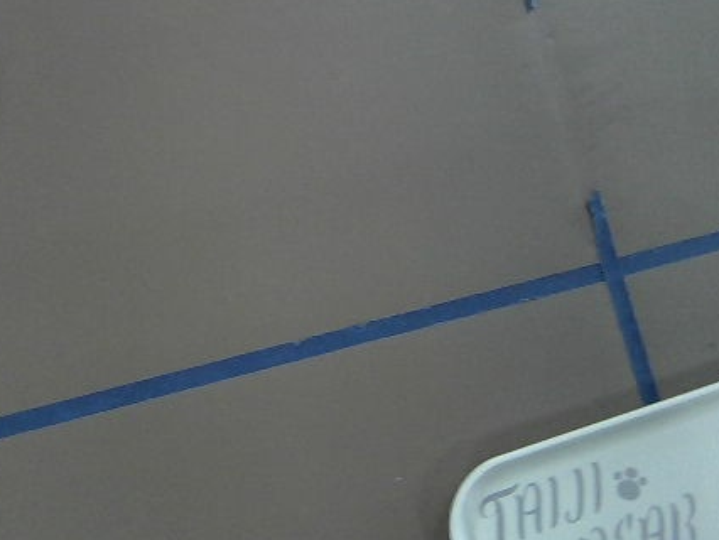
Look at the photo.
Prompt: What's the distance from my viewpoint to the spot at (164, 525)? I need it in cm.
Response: 35.6

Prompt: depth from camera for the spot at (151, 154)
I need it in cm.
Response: 37.3

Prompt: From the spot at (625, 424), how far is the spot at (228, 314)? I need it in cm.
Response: 20.0

